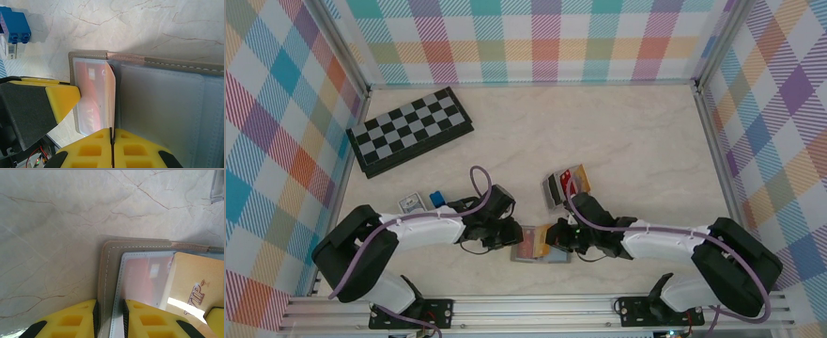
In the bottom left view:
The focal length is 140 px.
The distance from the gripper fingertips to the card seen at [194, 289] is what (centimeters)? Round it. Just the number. 7
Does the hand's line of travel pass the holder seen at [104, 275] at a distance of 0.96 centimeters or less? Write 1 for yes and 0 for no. 0
